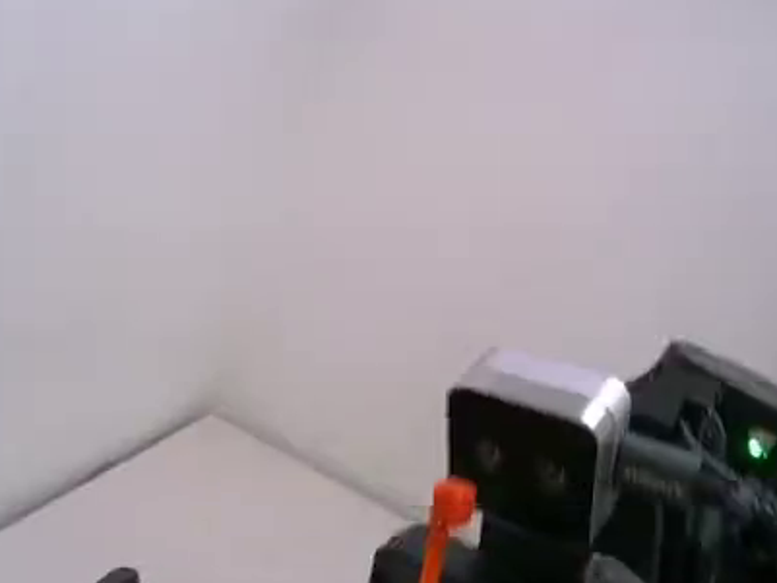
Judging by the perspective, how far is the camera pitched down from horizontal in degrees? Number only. 12
